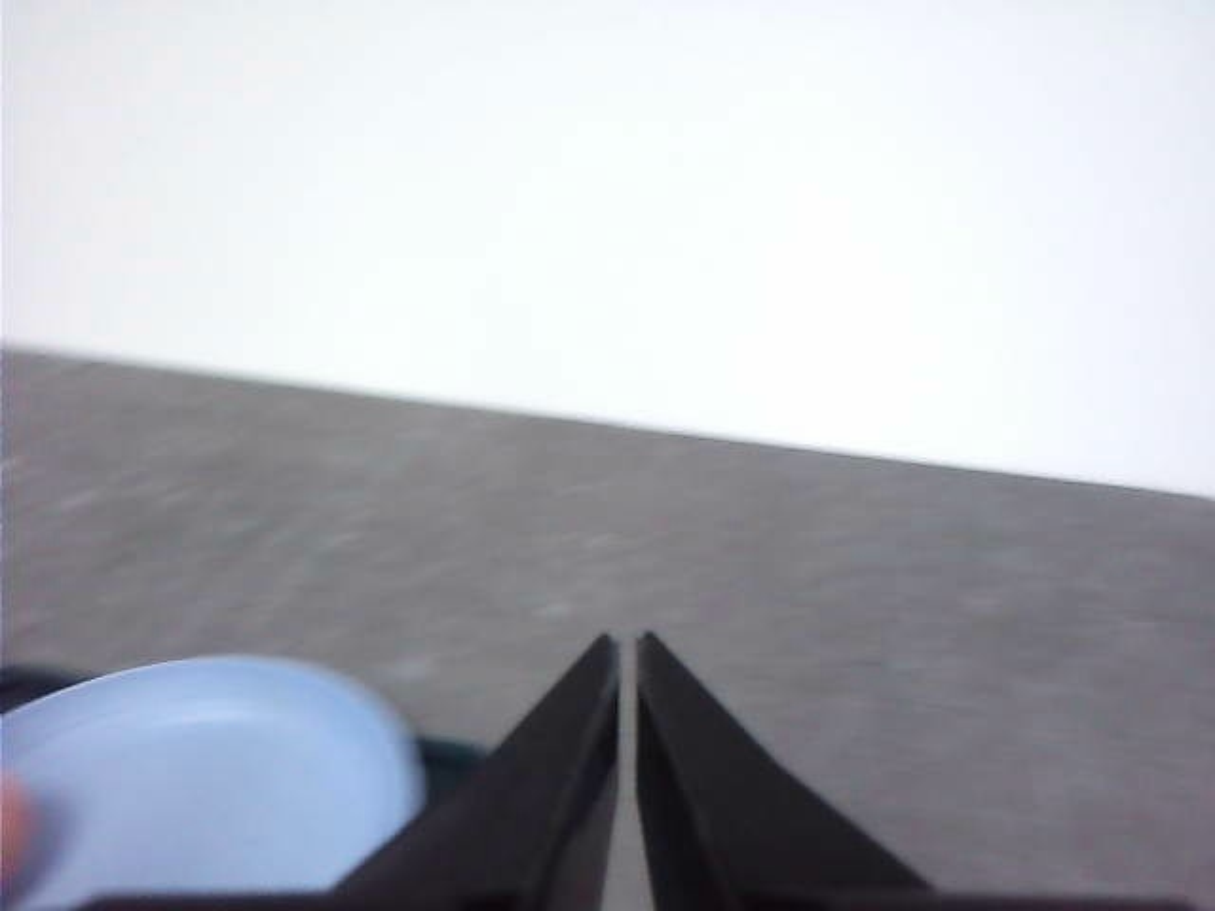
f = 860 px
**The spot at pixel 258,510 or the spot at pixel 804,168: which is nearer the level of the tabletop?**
The spot at pixel 258,510

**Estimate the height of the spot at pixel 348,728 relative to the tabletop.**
Approximately 2.3 cm

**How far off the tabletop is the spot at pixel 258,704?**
Approximately 1.8 cm

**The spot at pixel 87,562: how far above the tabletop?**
Approximately 0.0 cm

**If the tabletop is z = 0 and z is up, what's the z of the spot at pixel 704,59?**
Approximately 29.6 cm

